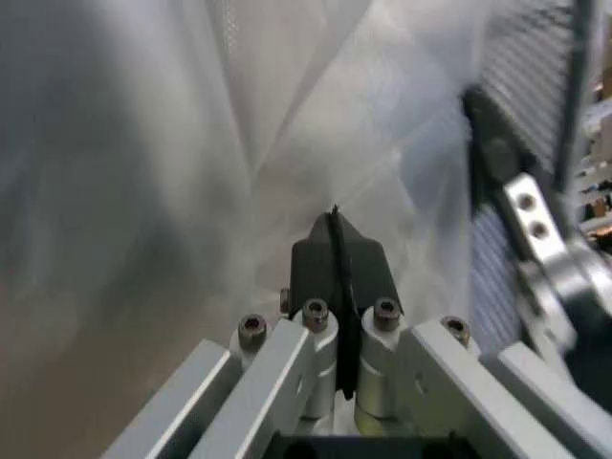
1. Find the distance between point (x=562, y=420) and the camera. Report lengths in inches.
Along the camera's viewing axis, point (x=562, y=420) is 2.3 in out.
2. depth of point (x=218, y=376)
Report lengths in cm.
The estimated depth of point (x=218, y=376) from the camera is 7.1 cm.
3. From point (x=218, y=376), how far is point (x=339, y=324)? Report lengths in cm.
The straight-line distance between point (x=218, y=376) and point (x=339, y=324) is 4.1 cm.
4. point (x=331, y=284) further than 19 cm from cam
No
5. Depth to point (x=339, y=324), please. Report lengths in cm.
The range from the camera to point (x=339, y=324) is 9.8 cm.
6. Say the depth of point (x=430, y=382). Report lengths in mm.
Looking through the camera, point (x=430, y=382) is about 70 mm away.
